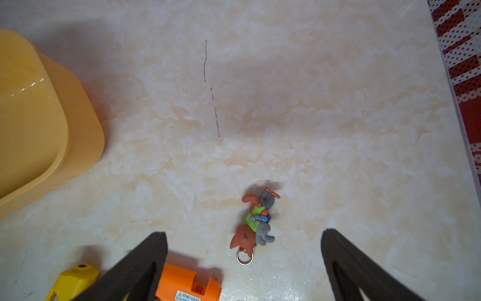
(1) What's the approach distance from the fingertips to the small keychain toy at <251, 235>?
Solution: about 7.6 centimetres
(2) lateral delta fingertips to the small keychain toy at <251, 235>
Solution: right 1.1 centimetres
